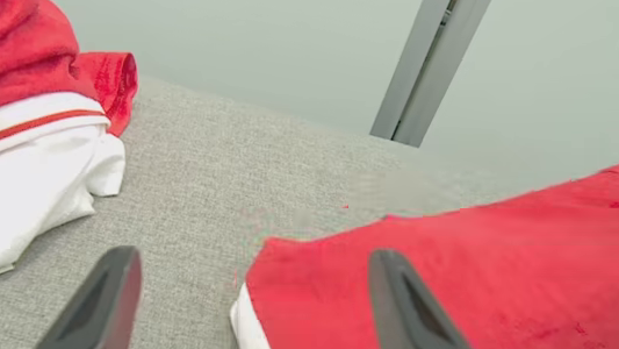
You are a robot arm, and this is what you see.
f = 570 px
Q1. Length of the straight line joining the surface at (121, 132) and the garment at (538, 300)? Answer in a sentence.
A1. The Euclidean distance from the surface at (121, 132) to the garment at (538, 300) measures 26.2 centimetres.

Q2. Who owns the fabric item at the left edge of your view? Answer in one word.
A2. Unknown

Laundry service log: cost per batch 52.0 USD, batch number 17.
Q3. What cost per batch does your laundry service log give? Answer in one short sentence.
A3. The cost per batch is 52.0 USD.

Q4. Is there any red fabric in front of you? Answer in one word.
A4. Yes

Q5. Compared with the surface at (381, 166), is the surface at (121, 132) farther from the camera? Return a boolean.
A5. False

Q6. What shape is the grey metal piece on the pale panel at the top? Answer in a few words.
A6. A long, straight strip

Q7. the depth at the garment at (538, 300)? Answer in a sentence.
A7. The garment at (538, 300) is at a depth of 19.4 centimetres.

